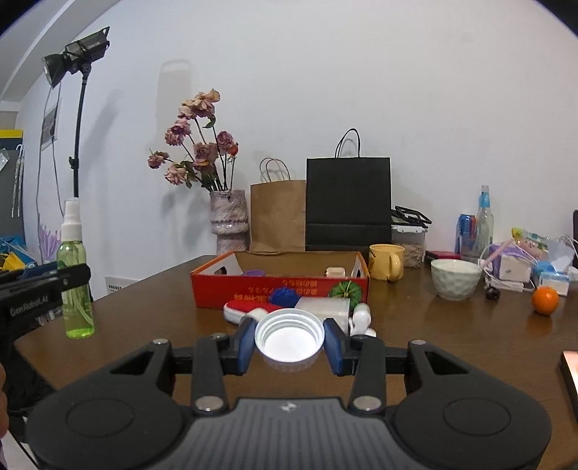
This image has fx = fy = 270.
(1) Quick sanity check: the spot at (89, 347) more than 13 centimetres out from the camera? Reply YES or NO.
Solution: YES.
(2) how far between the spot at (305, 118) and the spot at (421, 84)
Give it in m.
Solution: Around 0.435 metres.
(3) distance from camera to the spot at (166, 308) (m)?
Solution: The spot at (166, 308) sits about 0.499 metres away.
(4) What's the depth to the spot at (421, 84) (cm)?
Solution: Close to 68.9 centimetres.
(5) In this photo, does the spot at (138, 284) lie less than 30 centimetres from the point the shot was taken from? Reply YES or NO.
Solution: NO.
